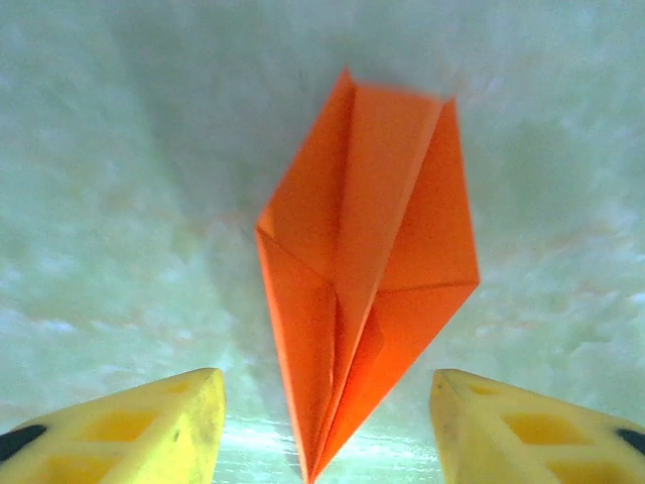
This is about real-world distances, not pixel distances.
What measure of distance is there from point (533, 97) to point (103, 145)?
235 millimetres

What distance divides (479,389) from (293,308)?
4.89 inches

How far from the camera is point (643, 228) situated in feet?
0.752

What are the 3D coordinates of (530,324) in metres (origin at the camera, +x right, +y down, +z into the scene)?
(0.117, 0.046, 0.221)

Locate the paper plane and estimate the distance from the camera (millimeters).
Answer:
[368,272], 175 millimeters

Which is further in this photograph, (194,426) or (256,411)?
(256,411)

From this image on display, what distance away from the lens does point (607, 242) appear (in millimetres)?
227

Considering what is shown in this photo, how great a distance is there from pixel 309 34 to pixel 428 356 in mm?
185

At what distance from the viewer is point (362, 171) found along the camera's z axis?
0.187m

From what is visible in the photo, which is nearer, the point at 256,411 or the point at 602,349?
the point at 256,411

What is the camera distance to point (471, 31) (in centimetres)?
22.0

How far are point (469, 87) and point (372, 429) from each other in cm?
19.4

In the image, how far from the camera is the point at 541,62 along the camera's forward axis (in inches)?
8.84

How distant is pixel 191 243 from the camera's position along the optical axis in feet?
0.664

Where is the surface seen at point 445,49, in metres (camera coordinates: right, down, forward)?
(0.069, -0.107, 0.219)

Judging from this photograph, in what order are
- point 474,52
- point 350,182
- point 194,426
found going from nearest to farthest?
point 194,426 < point 350,182 < point 474,52

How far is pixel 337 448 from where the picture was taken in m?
0.197

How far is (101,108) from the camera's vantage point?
0.652 ft
